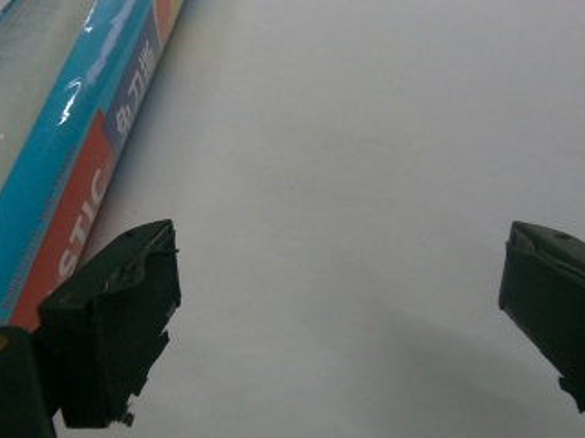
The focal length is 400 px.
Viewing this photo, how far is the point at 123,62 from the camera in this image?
0.527 feet

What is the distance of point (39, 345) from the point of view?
0.207 ft

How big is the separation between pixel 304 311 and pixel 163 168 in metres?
0.093

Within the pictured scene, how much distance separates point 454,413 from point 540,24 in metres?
0.203

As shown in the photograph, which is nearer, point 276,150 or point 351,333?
point 351,333

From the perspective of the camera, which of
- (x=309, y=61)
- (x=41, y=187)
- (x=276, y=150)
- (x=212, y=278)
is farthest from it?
(x=309, y=61)

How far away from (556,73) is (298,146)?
0.130 m

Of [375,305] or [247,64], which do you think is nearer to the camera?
[375,305]

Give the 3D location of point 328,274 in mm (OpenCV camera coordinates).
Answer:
(13, 21, 147)

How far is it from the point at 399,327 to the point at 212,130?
0.402ft

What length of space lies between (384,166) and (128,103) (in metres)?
0.112

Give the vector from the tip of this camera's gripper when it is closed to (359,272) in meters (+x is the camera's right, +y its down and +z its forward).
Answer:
(0.012, 0.013, 0.034)

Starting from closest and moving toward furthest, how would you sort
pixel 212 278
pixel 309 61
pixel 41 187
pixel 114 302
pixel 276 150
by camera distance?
pixel 114 302
pixel 41 187
pixel 212 278
pixel 276 150
pixel 309 61

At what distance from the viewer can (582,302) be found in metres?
0.067

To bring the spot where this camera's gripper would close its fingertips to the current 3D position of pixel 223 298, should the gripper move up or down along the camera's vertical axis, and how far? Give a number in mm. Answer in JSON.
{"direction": "down", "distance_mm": 23}

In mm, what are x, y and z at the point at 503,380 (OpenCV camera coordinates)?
(67, 51, 123)

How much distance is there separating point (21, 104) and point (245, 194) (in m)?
0.083

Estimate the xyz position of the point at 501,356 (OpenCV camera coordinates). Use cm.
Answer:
(6.8, 4.5, 12.7)

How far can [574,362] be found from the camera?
0.230ft

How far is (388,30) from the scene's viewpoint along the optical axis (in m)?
0.217

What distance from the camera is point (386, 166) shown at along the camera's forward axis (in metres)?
0.169

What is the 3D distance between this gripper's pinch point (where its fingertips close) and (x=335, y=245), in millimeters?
41

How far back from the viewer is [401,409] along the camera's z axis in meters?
0.122

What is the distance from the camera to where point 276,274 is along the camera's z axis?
0.491 ft

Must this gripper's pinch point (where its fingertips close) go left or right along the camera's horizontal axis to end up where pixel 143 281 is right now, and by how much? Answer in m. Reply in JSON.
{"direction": "left", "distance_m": 0.040}

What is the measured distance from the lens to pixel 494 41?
0.667ft

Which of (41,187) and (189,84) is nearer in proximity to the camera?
(41,187)
